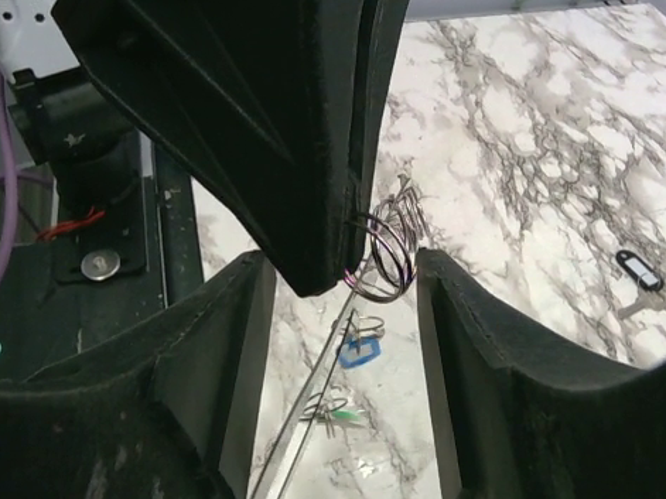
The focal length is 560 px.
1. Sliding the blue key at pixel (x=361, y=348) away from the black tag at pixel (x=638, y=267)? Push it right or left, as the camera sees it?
left
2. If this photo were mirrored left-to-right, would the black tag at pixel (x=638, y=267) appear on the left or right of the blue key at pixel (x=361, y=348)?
left
